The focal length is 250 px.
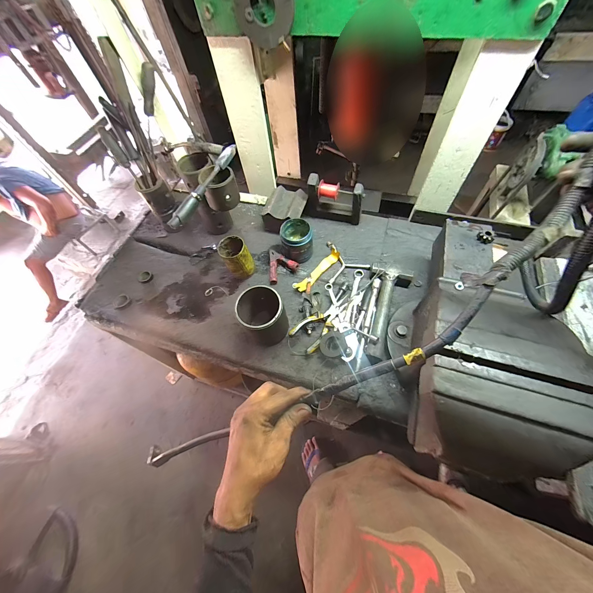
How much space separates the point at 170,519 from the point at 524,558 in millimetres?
1487

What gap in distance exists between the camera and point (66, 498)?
1.213 m

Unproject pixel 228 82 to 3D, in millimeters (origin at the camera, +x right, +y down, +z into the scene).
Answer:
(-206, -647, 761)

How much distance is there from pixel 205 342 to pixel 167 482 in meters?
1.014

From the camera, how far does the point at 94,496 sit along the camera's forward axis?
1226 mm

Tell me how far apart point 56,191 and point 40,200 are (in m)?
0.213

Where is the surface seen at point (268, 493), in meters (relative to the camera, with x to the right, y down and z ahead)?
(-0.129, 0.920, 1.175)

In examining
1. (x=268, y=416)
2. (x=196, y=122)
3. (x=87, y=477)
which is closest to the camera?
(x=268, y=416)

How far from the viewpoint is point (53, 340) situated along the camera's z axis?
77.60 inches

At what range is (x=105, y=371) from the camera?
1503 millimetres

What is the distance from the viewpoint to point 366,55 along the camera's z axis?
3.851 ft

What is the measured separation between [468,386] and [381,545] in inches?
8.07

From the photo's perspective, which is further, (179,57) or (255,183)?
(179,57)

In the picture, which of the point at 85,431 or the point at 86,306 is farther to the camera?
the point at 85,431

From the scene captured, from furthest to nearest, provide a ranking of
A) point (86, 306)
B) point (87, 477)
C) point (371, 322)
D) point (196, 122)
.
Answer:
point (196, 122)
point (87, 477)
point (86, 306)
point (371, 322)

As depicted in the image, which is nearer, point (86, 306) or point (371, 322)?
point (371, 322)

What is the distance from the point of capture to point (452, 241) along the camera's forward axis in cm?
59.1

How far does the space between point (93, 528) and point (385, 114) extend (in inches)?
97.40

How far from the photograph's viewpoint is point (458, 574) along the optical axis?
0.216 meters

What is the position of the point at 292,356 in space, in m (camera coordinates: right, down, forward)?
(-0.009, 0.154, 0.643)

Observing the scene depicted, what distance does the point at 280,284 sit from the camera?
75.4 centimetres

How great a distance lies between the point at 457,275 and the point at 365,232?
1.148 ft

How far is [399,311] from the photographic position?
649 millimetres
